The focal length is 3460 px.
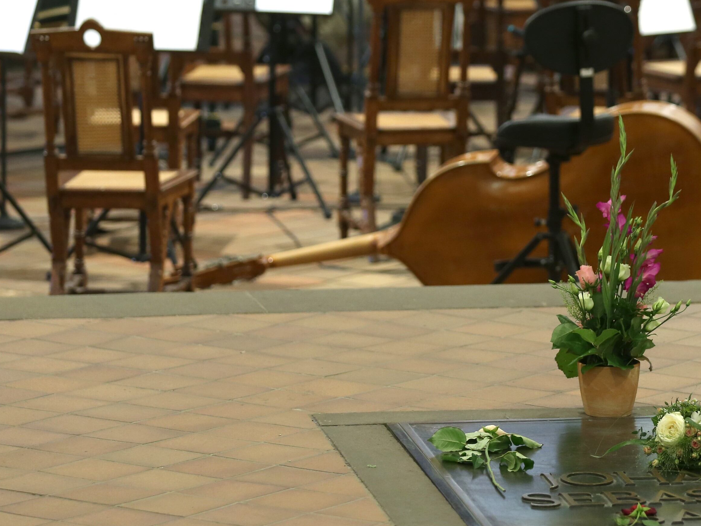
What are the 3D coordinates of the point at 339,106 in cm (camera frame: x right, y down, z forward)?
(-6, -80, 1769)

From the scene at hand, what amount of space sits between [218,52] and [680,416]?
33.7ft

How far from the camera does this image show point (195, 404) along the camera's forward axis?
7.77m

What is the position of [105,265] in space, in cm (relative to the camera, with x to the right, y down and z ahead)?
(-99, 1, 1406)

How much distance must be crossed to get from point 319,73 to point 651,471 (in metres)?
13.1

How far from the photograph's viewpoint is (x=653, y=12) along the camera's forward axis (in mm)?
16784

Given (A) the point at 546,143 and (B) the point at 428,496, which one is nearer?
(B) the point at 428,496

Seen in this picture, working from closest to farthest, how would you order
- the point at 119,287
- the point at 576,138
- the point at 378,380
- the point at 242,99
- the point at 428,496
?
the point at 428,496
the point at 378,380
the point at 576,138
the point at 119,287
the point at 242,99

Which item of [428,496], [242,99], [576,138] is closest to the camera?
[428,496]

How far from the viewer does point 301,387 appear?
8.00 m

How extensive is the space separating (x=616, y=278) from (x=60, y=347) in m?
1.99

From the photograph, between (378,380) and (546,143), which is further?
(546,143)

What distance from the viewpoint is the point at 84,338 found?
29.1ft

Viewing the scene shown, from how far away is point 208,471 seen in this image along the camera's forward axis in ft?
22.7

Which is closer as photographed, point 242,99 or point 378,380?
point 378,380

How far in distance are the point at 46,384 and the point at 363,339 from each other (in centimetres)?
106

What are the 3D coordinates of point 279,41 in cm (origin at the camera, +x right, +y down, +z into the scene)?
(-34, -106, 1658)

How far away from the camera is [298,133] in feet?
66.5

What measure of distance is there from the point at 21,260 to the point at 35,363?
18.6 feet

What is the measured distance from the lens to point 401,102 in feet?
46.1

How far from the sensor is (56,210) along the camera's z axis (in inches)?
480

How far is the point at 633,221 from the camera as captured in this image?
23.4 feet

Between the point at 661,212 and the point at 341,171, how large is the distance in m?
3.27
